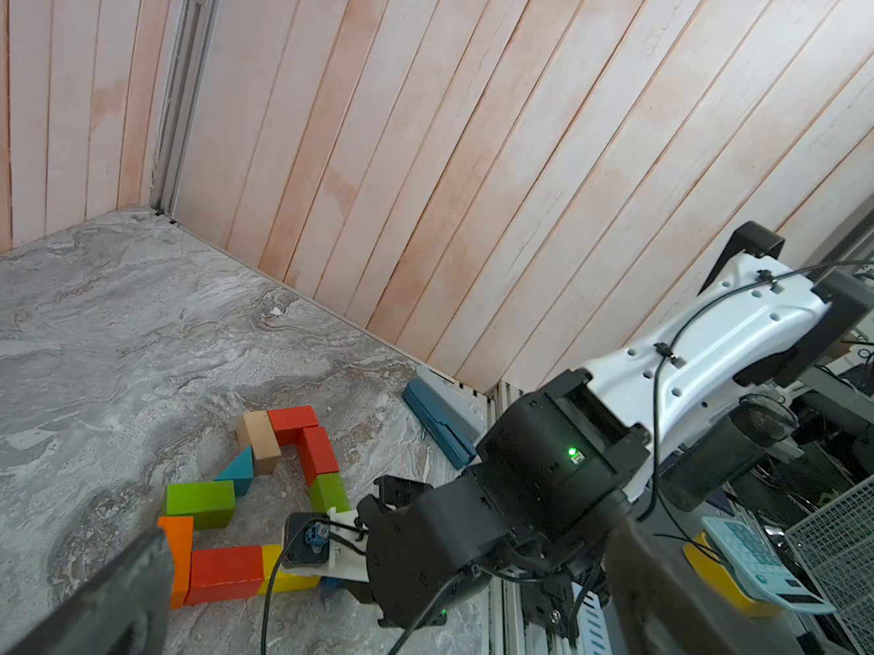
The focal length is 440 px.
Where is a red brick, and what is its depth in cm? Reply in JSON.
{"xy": [319, 462], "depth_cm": 50.0}
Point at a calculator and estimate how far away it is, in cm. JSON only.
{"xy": [760, 573], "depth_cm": 64.5}
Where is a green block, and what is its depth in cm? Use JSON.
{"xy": [201, 500], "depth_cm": 40.8}
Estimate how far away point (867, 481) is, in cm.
103.6
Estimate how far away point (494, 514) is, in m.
0.273
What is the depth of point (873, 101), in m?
0.597
